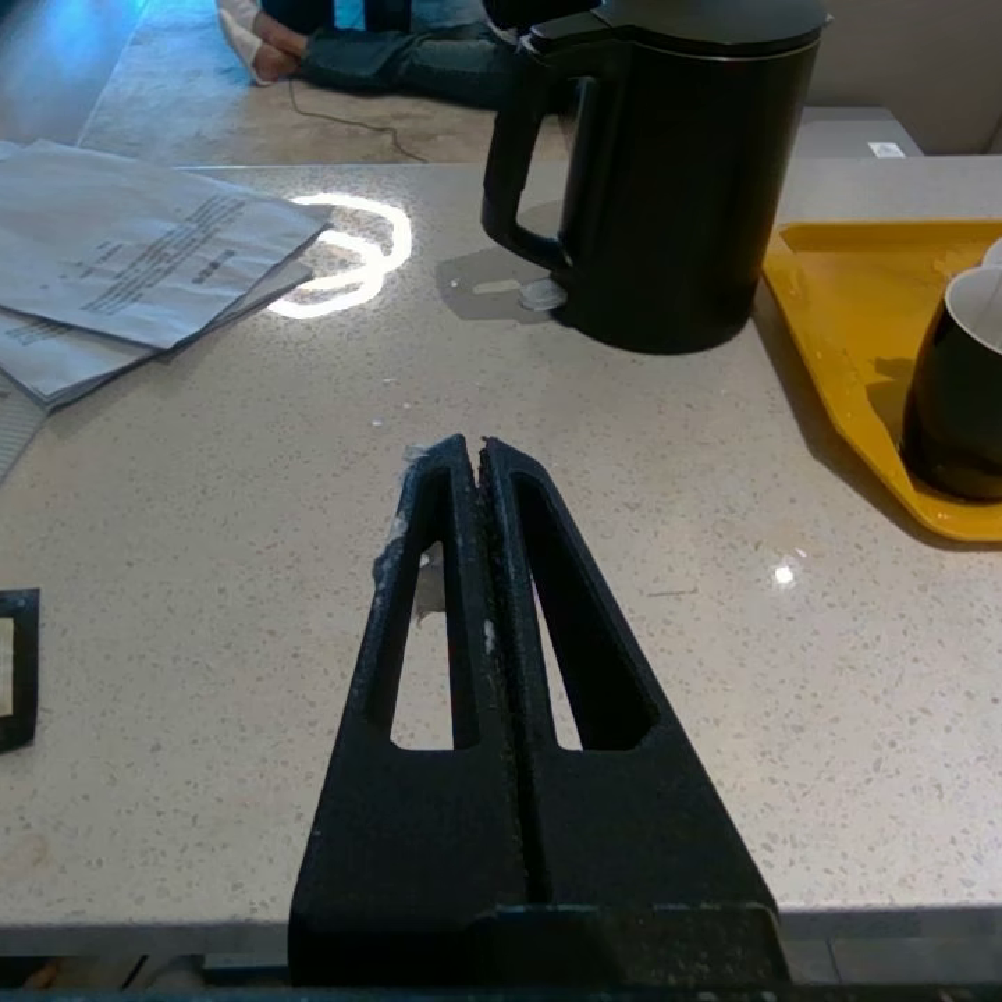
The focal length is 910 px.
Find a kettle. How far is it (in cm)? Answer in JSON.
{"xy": [689, 67], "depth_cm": 45.4}
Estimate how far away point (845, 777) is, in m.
0.38
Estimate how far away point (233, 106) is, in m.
2.72
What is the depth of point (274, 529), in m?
0.47
